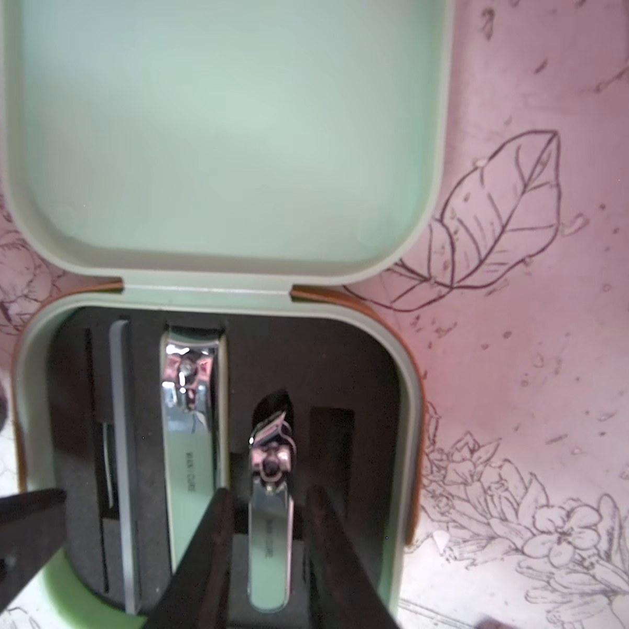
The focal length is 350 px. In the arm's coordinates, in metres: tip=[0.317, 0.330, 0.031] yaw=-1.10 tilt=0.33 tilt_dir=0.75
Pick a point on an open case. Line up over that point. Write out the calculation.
Open case: pixel (408, 435)
Where the gripper would land: (272, 495)
Error right in the image ≈ 0.036 m
Error up in the image ≈ 0.020 m
Image right, in the arm's axes = (cos(yaw), sin(yaw)) = (cos(-1.10), sin(-1.10)) = (0.454, -0.891)
Image up, in the arm's axes = (-sin(yaw), cos(yaw)) = (0.891, 0.454)
Move = error right × image right + error up × image up = 0.036 × (0.454, -0.891) + 0.020 × (0.891, 0.454) = (0.034, -0.023) m
Goal = tip + move = (0.317, 0.330) + (0.034, -0.023) = (0.351, 0.307) m
Distance to move = √(0.034² + (-0.023)²) = 0.041 m
Lined up before moving (within 0.02 m)? 0.041 ≥ 0.02, so no
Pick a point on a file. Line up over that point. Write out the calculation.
File: pixel (122, 435)
Where the gripper would land: (272, 495)
Error right in the image ≈ -0.044 m
Error up in the image ≈ 0.016 m
Image right, in the arm's axes = (cos(yaw), sin(yaw)) = (cos(-1.10), sin(-1.10)) = (0.454, -0.891)
Image up, in the arm's axes = (-sin(yaw), cos(yaw)) = (0.891, 0.454)
Move = error right × image right + error up × image up = -0.044 × (0.454, -0.891) + 0.016 × (0.891, 0.454) = (-0.006, 0.046) m
Goal = tip + move = (0.317, 0.330) + (-0.006, 0.046) = (0.311, 0.376) m
Distance to move = √((-0.006)² + 0.046²) = 0.046 m
Lined up before moving (within 0.02 m)? 0.046 ≥ 0.02, so no
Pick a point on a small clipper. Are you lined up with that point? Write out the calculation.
Small clipper: pixel (269, 539)
Where the gripper would land: (272, 495)
Error right in the image ≈ -0.001 m
Error up in the image ≈ -0.014 m
Image right, in the arm's axes = (cos(yaw), sin(yaw)) = (cos(-1.10), sin(-1.10)) = (0.454, -0.891)
Image up, in the arm's axes = (-sin(yaw), cos(yaw)) = (0.891, 0.454)
Move = error right × image right + error up × image up = -0.001 × (0.454, -0.891) + (-0.014) × (0.891, 0.454) = (-0.013, -0.005) m
Goal = tip + move = (0.317, 0.330) + (-0.013, -0.005) = (0.304, 0.325) m
Distance to move = √((-0.013)² + (-0.005)²) = 0.014 m
Lined up (within 0.02 m)? 0.014 < 0.02, so yes
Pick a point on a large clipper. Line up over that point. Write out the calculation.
Large clipper: pixel (192, 435)
Where the gripper would land: (272, 495)
Error right in the image ≈ -0.023 m
Error up in the image ≈ 0.017 m
Image right, in the arm's axes = (cos(yaw), sin(yaw)) = (cos(-1.10), sin(-1.10)) = (0.454, -0.891)
Image up, in the arm's axes = (-sin(yaw), cos(yaw)) = (0.891, 0.454)
Move = error right × image right + error up × image up = -0.023 × (0.454, -0.891) + 0.017 × (0.891, 0.454) = (0.005, 0.028) m
Goal = tip + move = (0.317, 0.330) + (0.005, 0.028) = (0.322, 0.358) m
Distance to move = √(0.005² + 0.028²) = 0.028 m
Lined up before moving (within 0.02 m)? 0.028 ≥ 0.02, so no
